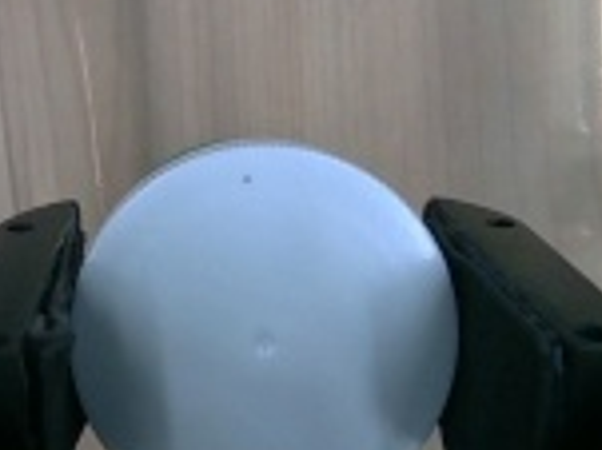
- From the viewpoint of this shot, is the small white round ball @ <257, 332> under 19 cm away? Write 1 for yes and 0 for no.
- 1
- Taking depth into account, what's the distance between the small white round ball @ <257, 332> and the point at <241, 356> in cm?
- roughly 0.3 cm
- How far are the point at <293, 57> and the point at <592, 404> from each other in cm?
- roughly 10.1 cm
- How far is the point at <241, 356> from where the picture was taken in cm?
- roughly 8.8 cm
